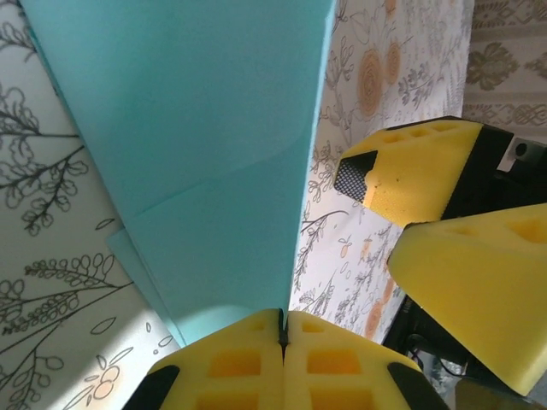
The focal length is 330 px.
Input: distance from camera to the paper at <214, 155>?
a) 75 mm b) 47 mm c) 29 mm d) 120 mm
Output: a
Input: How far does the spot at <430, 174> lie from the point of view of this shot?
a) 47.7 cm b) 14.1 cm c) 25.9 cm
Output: b
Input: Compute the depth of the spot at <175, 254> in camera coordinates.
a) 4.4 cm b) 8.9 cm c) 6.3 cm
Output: b
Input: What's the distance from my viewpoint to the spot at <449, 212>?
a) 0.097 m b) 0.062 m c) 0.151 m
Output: c
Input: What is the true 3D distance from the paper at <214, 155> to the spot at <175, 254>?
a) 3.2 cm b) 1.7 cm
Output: a
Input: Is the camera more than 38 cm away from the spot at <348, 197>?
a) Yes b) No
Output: b
